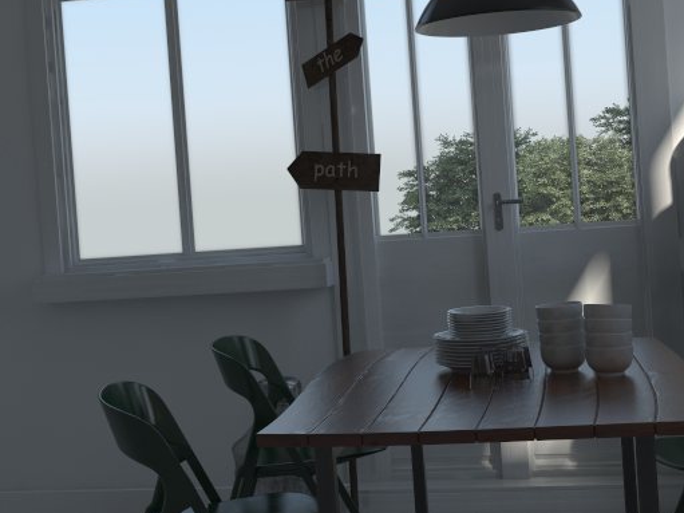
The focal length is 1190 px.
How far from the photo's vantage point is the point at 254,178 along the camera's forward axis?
582 cm

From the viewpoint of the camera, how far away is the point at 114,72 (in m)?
5.93

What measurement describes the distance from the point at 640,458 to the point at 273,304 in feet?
10.4

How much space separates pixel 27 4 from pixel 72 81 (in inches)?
17.3

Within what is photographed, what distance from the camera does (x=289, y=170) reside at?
5.48 m

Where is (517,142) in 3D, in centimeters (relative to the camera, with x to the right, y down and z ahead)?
(82, -53, 556)

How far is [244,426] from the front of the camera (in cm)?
584

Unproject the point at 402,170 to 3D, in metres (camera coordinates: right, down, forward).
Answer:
(0.29, -0.41, 5.68)

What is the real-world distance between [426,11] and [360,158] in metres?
1.08

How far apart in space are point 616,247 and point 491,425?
2827 millimetres

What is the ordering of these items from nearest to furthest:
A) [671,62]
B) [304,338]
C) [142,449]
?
[142,449] → [671,62] → [304,338]

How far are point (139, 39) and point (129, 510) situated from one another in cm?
235

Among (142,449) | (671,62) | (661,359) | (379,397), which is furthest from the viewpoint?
(671,62)

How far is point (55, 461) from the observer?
6051 millimetres

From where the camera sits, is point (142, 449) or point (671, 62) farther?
point (671, 62)

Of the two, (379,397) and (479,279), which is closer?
(379,397)

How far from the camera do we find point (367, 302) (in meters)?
5.69

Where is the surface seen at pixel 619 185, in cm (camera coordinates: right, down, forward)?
(128, -33, 548)

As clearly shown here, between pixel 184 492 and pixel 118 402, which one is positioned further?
pixel 118 402

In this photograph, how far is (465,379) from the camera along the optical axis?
3.61m

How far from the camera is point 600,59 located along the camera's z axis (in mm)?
5465

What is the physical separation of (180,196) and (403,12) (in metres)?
1.42

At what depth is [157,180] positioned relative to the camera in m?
5.92
